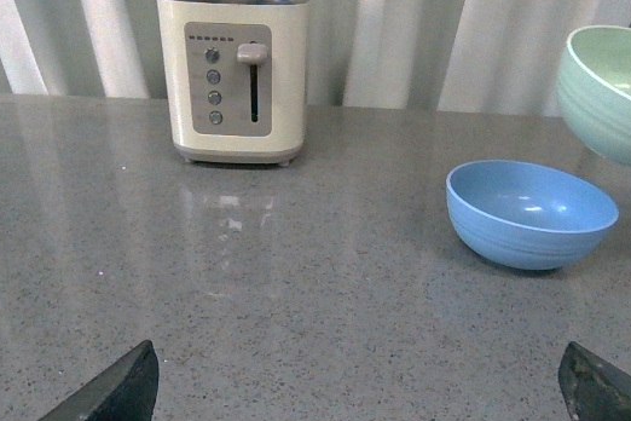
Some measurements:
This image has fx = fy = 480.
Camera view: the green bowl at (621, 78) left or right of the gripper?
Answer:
right
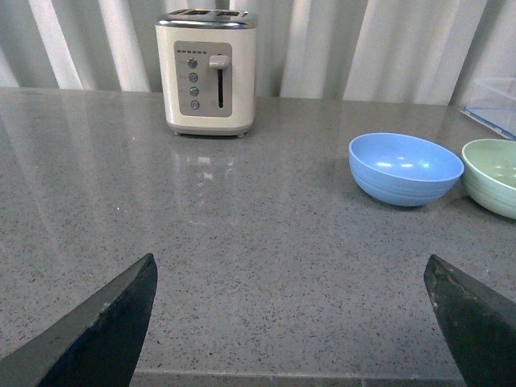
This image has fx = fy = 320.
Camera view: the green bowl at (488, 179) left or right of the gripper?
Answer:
right
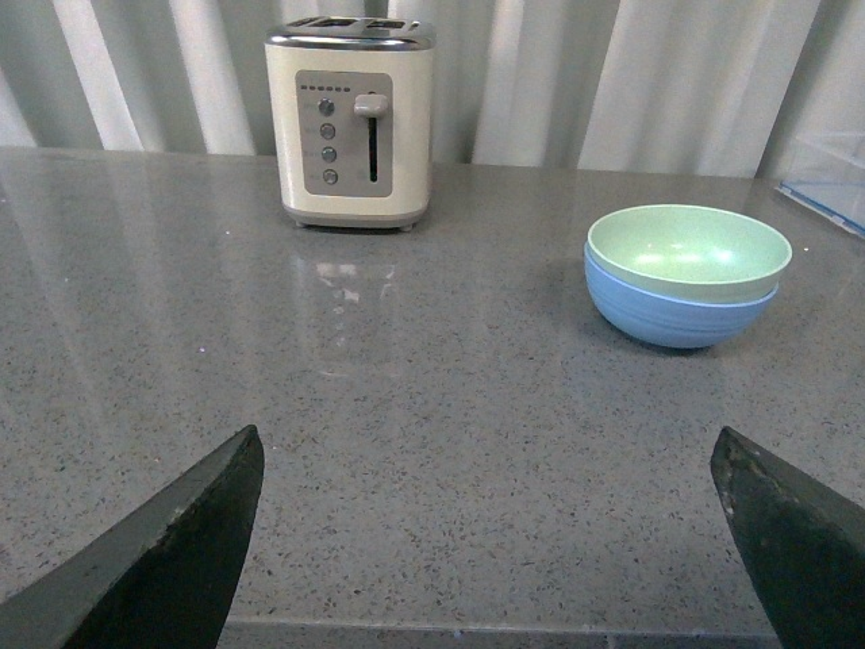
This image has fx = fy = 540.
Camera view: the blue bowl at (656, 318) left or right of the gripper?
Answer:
right
